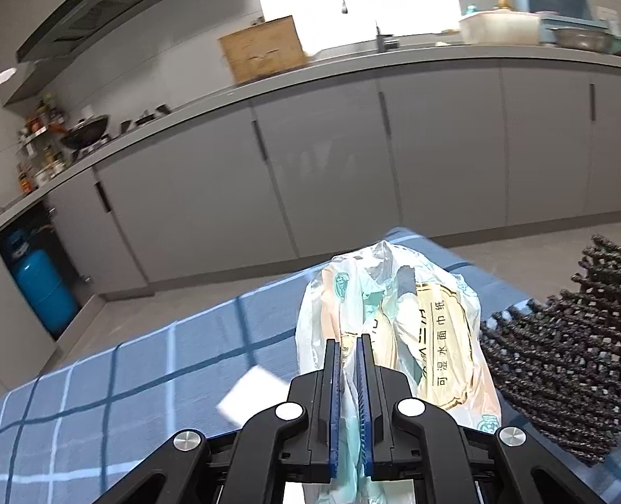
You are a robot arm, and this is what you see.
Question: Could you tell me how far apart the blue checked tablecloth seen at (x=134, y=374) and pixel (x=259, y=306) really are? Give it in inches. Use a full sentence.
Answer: Measured point to point, the blue checked tablecloth seen at (x=134, y=374) and pixel (x=259, y=306) are 7.6 inches apart.

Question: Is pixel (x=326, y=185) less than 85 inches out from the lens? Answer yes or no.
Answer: yes

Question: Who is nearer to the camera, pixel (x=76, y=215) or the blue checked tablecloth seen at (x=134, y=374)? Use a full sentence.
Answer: Comparing how far pixel (x=76, y=215) and the blue checked tablecloth seen at (x=134, y=374) are from the camera, the nearer is the blue checked tablecloth seen at (x=134, y=374).

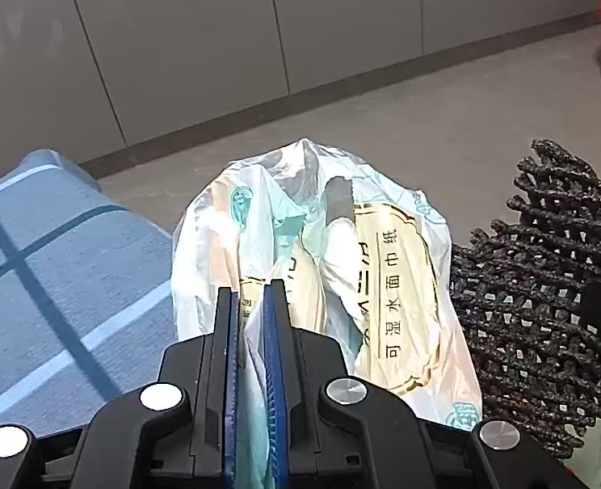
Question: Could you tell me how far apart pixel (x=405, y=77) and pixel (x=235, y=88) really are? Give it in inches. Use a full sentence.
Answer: Measured point to point, pixel (x=405, y=77) and pixel (x=235, y=88) are 19.3 inches apart.

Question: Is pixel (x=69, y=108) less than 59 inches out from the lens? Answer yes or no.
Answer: yes

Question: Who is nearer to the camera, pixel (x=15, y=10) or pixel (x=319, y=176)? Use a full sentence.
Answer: Comparing how far pixel (x=15, y=10) and pixel (x=319, y=176) are from the camera, the nearer is pixel (x=319, y=176).

